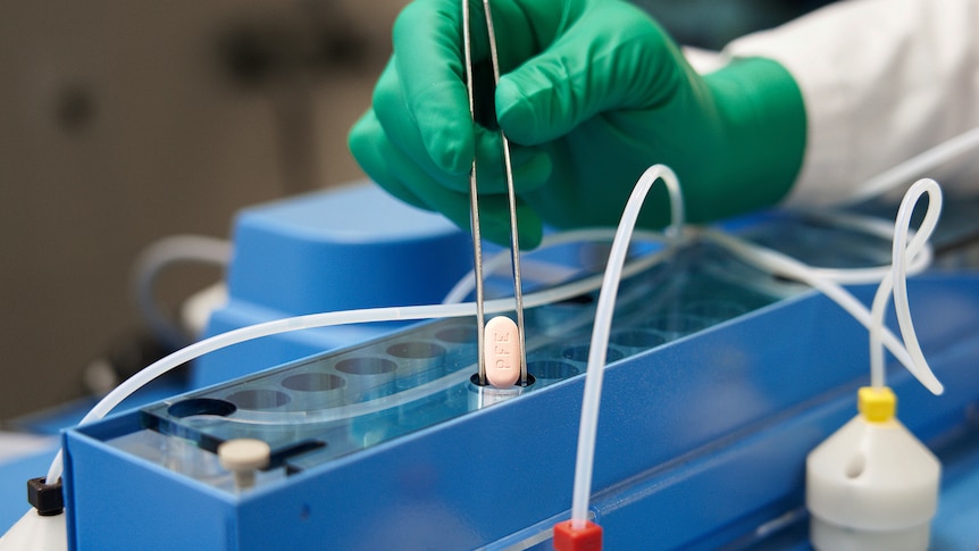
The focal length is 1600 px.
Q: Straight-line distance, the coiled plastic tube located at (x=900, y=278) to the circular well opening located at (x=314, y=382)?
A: 15.6 centimetres.
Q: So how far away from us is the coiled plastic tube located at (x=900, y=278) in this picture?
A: 42.3 centimetres.
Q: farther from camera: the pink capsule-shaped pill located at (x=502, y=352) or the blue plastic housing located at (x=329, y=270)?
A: The blue plastic housing.
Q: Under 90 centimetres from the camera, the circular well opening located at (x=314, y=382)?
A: Yes.
